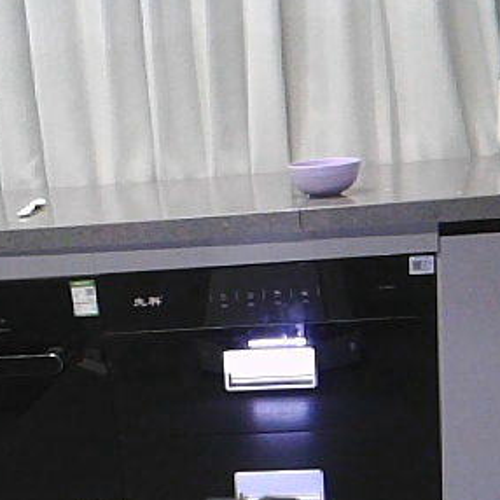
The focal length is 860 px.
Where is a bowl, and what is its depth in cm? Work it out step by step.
Pixel: (326, 175)
Endpoints: (292, 177), (355, 177)
Size in pixels = 355 - 292 = 63 px
Real size ≈ 10.9 cm
Depth = focal length × real size / size in pixels = 860 × 10.9 / 63 = 148.8 cm
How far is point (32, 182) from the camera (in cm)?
212.9
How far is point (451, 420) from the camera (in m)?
1.52
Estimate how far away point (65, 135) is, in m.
2.08
